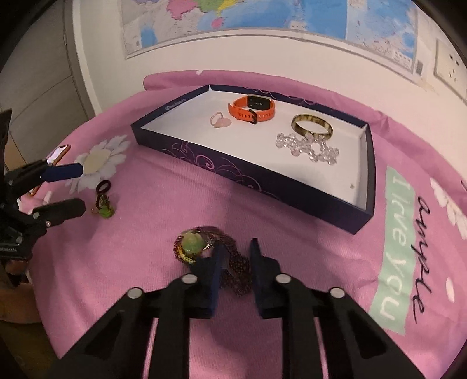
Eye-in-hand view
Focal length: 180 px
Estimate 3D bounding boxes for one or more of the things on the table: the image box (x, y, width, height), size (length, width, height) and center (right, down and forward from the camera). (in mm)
- dark blue box: [131, 85, 245, 149], [306, 108, 28], [-5, -39, 180] mm

